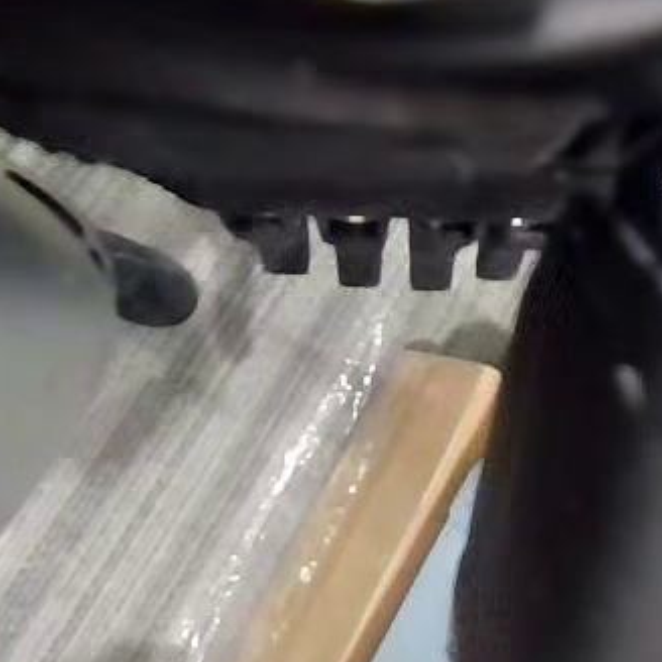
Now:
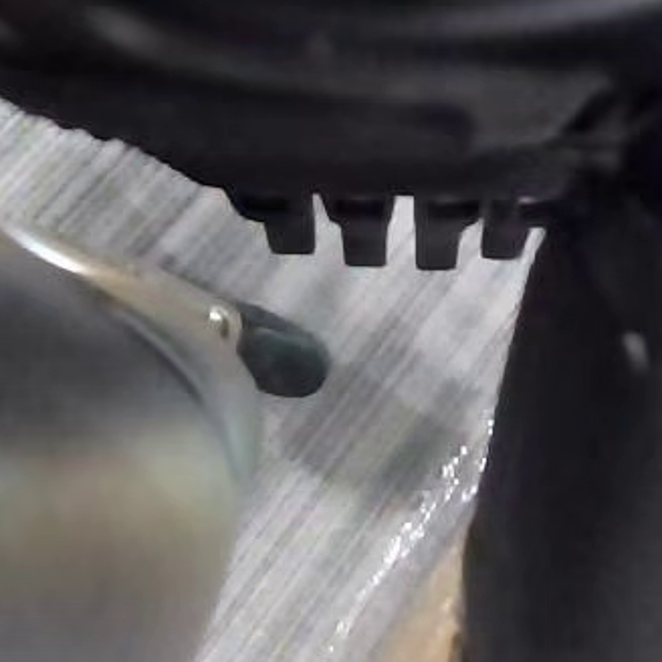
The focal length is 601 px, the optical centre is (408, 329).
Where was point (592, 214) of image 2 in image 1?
on the gripper
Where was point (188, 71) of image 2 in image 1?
on the gripper
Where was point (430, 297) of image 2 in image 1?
hidden
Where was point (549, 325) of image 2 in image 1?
on the gripper
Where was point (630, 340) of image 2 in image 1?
on the gripper
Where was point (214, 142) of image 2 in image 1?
on the gripper
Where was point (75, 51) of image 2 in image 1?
on the gripper
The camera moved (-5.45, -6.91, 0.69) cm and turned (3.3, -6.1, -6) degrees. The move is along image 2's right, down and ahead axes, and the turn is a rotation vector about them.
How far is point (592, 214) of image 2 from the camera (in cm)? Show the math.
Match in image 1: it moves with the camera, so can't triangulate
Depth ≈ 5.9 cm
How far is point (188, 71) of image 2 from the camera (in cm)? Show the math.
Match in image 1: it moves with the camera, so can't triangulate
Depth ≈ 5.0 cm
